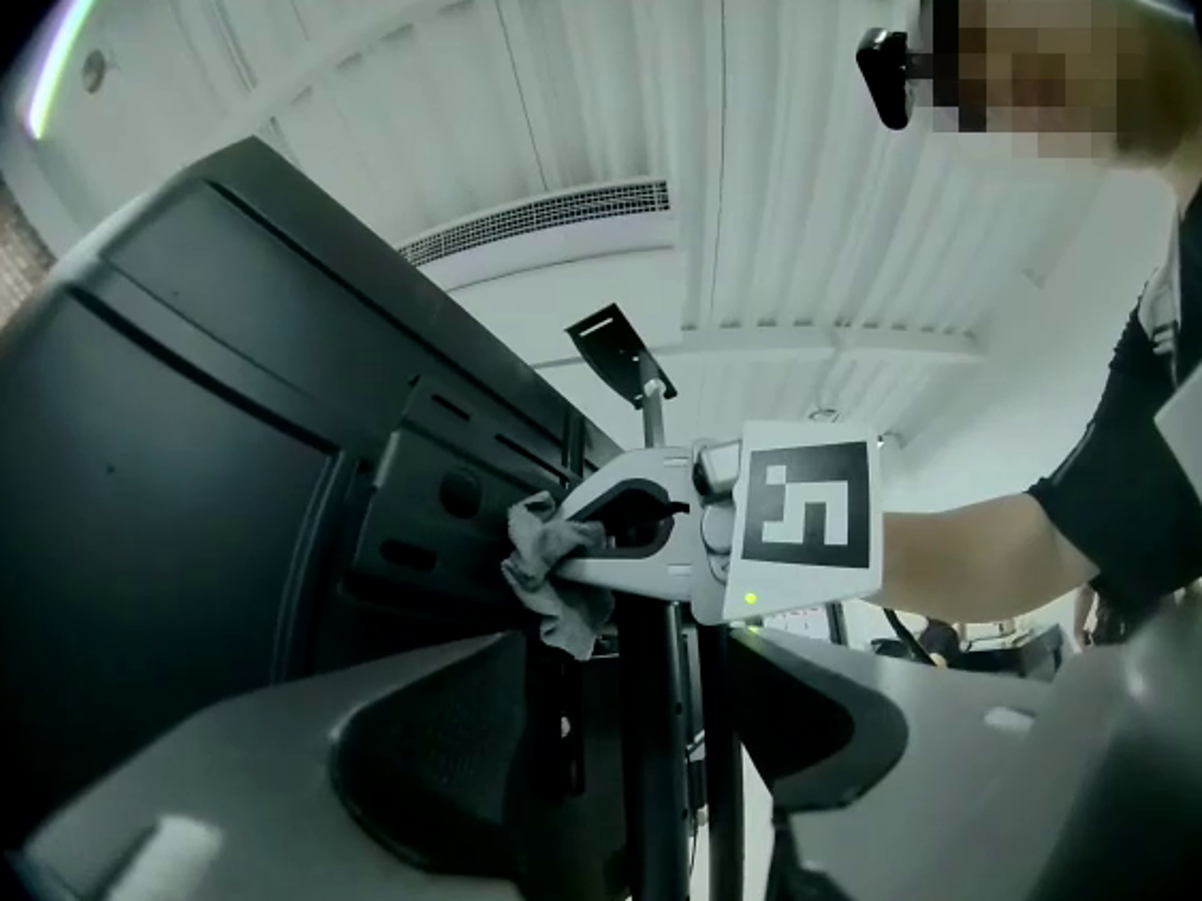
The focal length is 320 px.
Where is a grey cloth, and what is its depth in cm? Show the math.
Pixel: (575, 611)
Edges: (547, 493), (564, 650)
Size in the image = √((564 - 547)² + (650 - 493)²) = 158 px
Physical size ≈ 10.5 cm
Depth = focal length · physical size / size in the image = 320 · 10.5 / 158 = 21.3 cm
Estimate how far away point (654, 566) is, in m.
0.179
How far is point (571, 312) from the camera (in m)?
1.364
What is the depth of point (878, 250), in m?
1.226
